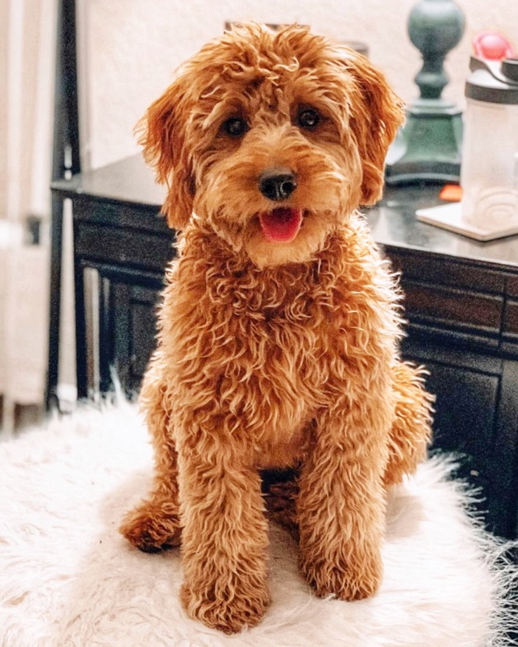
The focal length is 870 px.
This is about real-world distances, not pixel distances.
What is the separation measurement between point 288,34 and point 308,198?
6.7 inches

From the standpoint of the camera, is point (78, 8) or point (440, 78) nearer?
point (440, 78)

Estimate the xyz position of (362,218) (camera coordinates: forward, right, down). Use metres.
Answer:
(1.19, 0.14, -0.14)

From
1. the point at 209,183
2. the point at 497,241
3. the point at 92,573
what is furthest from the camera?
the point at 497,241

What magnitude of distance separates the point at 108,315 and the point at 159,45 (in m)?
0.62

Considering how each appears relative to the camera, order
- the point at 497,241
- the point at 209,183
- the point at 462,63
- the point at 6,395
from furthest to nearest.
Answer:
1. the point at 6,395
2. the point at 462,63
3. the point at 497,241
4. the point at 209,183

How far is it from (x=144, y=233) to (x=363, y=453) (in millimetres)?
631

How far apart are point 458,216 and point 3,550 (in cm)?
83

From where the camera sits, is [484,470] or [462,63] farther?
[462,63]

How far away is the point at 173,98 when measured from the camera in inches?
36.6

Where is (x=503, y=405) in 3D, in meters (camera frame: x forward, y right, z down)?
(1.30, 0.36, 0.12)

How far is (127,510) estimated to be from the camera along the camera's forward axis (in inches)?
47.7

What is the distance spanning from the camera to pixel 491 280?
1236 mm

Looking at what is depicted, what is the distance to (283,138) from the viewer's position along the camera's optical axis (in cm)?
88

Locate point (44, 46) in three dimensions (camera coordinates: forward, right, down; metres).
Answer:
(1.82, -0.45, -0.58)

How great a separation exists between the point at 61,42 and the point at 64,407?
765mm

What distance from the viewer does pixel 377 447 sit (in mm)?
1053

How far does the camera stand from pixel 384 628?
40.1 inches

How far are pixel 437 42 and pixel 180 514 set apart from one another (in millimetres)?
909

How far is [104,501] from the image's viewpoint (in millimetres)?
1236

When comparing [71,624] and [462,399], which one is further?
[462,399]

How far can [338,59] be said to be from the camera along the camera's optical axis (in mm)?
907

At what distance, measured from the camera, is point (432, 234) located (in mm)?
1334
